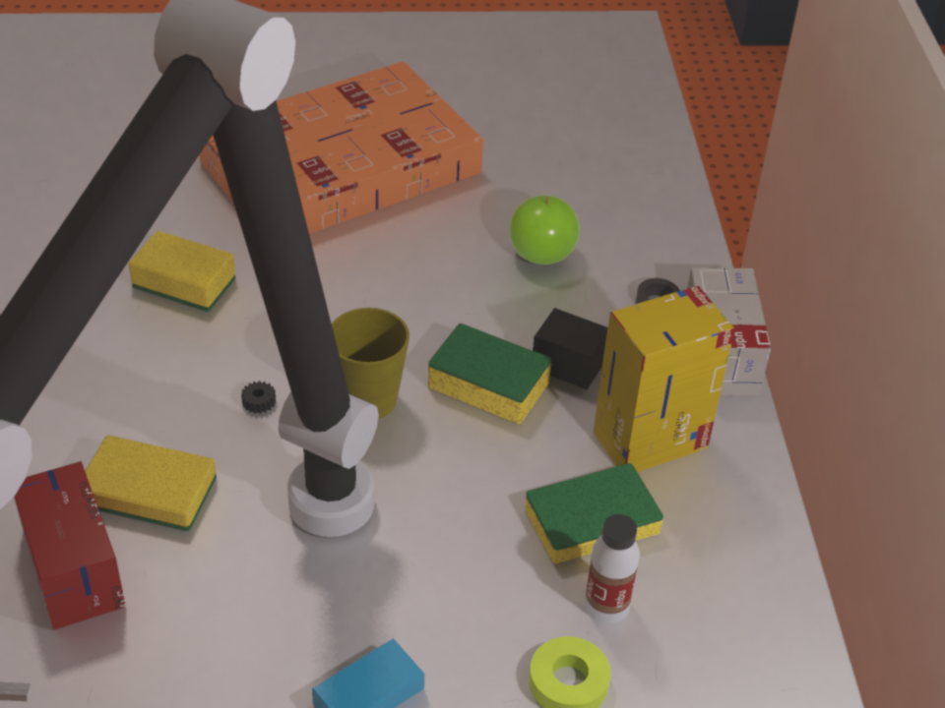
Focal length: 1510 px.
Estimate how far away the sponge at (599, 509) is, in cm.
147.3
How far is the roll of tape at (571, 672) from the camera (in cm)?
134.0
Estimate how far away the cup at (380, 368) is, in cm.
155.3
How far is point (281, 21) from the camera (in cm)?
98.0
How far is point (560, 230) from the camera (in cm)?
168.6
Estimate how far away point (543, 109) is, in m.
1.954
